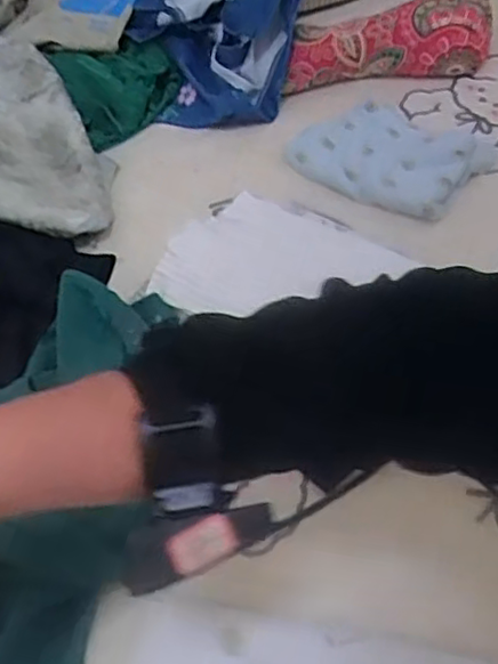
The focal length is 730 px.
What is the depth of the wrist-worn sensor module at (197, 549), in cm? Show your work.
Endpoints: (123, 570), (271, 511)
True size ~ 7.6 cm
Size in the image = sqrt((271 - 123)**2 + (570 - 511)**2) = 159 px
Depth = focal length * true size / size in the image = 730 * 7.6 / 159 = 34.9 cm
